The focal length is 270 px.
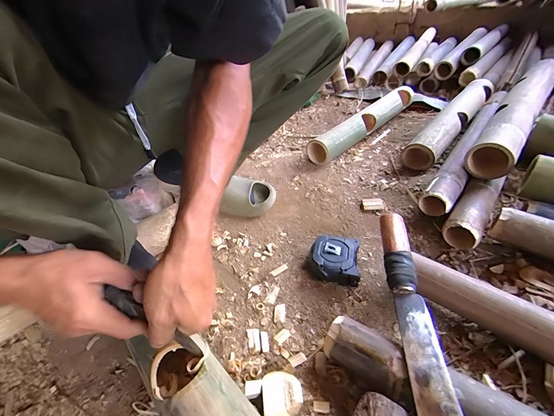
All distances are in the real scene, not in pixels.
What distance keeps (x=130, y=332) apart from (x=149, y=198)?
0.325 meters

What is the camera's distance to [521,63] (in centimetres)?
93.1

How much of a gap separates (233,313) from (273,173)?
1.297ft

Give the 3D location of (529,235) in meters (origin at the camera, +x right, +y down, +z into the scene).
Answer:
(0.379, 0.041, 0.413)

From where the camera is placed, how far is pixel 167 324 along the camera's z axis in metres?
0.233

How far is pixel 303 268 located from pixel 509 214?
0.340m

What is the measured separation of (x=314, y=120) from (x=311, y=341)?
0.801m

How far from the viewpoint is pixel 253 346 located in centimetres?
37.9

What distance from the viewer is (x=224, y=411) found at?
0.235 m

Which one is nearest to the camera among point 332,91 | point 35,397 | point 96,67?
point 96,67

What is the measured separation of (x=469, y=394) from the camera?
0.264m

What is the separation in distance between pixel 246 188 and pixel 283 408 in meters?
0.412

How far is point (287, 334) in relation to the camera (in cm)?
38.9

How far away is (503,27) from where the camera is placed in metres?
1.096

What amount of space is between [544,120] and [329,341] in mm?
675

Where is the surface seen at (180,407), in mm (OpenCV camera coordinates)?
(-87, 180, 240)

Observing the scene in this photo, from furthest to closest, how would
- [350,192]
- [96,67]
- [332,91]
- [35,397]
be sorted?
[332,91] → [350,192] → [35,397] → [96,67]

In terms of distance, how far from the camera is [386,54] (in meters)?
1.317

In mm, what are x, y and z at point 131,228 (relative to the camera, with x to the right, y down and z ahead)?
(-207, 29, 374)

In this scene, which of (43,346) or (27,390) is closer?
(27,390)

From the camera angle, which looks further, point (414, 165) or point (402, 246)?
point (414, 165)

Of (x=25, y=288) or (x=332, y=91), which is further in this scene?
(x=332, y=91)

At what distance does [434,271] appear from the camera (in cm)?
38.3
